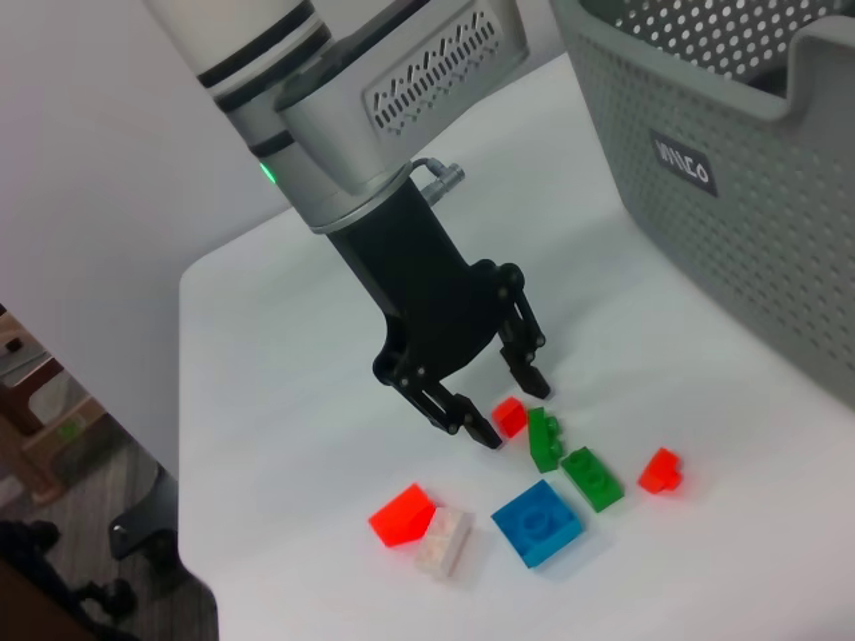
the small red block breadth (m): 0.019
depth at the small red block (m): 0.432
